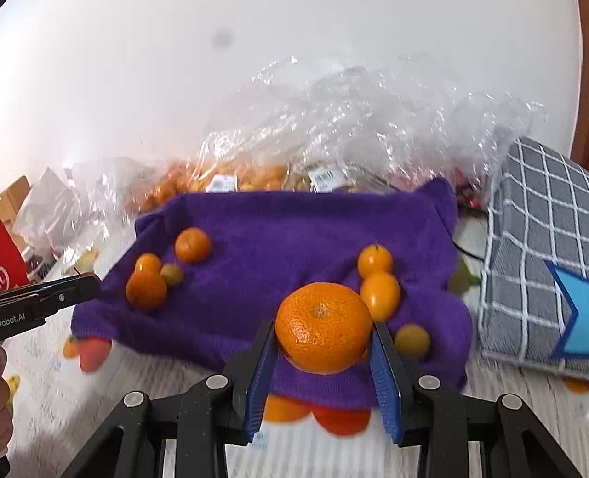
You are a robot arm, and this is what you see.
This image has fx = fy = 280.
**Pick the farther one: the spot at [362, 70] or the spot at [494, 172].**
As for the spot at [362, 70] and the spot at [494, 172], the farther away is the spot at [362, 70].

**Depth reading at the spot at [322, 310]?**
Along the camera's viewing axis, the spot at [322, 310] is 4.2 in out.

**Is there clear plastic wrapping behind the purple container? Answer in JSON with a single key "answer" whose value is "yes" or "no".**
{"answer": "yes"}

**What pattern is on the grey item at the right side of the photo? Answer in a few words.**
A grid of light lines

**Compared with the mandarin near [323, 326], is the spot at [352, 378] closer to the camera?**
no

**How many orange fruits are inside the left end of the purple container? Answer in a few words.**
Three orange fruits

